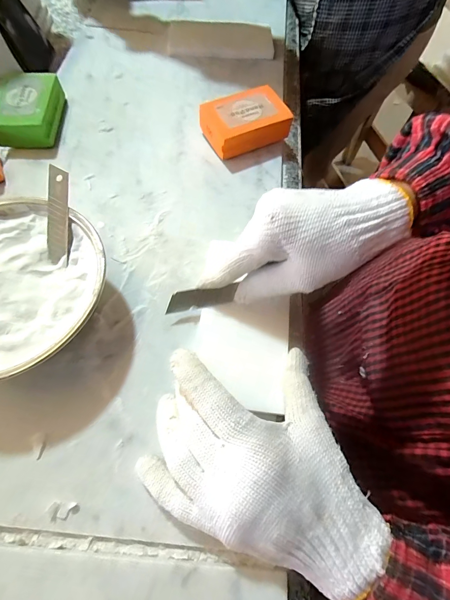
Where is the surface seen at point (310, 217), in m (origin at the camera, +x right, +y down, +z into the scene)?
(0.057, -0.055, 0.205)

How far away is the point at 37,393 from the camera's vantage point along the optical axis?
0.783 ft

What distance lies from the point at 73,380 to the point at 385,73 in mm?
651

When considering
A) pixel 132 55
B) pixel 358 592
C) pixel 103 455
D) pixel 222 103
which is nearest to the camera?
pixel 358 592

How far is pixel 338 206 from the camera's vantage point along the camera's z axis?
210 millimetres

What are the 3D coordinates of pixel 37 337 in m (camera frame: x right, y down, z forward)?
(-0.127, 0.025, 0.207)

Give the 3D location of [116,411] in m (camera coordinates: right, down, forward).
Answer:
(-0.083, 0.085, 0.234)

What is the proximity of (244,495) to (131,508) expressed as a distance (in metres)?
0.089

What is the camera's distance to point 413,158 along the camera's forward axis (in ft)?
0.725

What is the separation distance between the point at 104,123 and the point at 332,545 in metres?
0.459

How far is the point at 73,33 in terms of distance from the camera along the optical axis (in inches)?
19.05

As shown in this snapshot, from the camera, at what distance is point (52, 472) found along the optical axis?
0.216 meters

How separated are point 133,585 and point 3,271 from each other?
0.229 meters

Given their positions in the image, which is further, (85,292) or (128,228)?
(128,228)

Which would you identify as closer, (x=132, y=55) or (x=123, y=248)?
(x=123, y=248)

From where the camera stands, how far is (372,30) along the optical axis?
0.475 metres

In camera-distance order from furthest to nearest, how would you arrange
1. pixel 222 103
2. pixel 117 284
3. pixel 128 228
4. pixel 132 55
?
pixel 132 55 → pixel 222 103 → pixel 128 228 → pixel 117 284

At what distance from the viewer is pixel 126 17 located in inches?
19.88

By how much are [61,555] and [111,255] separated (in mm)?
227

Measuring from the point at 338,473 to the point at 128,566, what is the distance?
0.145 m

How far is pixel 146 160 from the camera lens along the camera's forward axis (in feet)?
1.160

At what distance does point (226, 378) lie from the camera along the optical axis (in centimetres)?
24.4

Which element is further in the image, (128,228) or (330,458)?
(128,228)
